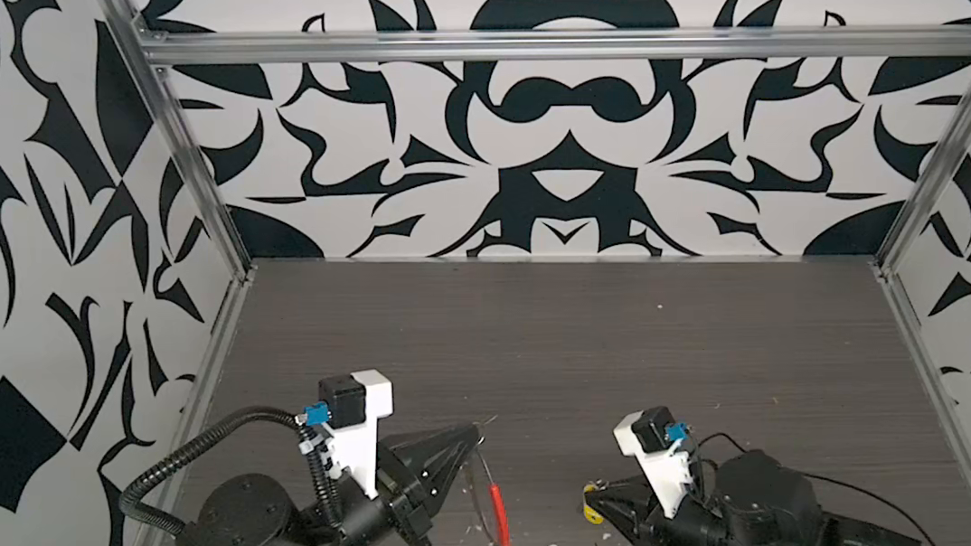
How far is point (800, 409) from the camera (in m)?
1.050
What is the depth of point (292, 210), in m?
1.192
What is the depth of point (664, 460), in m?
0.597
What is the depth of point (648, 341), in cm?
112.2
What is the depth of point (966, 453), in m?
1.040
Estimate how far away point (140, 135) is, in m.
1.001
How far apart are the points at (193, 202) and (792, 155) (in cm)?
99.0
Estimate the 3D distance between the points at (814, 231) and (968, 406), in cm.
38.2
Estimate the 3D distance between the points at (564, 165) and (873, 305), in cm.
59.8
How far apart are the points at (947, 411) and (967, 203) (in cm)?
32.8
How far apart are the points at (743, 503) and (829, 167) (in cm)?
80.4
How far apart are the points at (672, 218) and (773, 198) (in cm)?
17.5
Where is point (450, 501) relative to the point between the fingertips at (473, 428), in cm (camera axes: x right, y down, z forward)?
-1.7, 5.8, -2.0
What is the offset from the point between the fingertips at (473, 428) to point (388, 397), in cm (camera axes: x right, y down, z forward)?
-5.6, -3.6, -8.3
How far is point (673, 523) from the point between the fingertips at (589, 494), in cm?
10.9
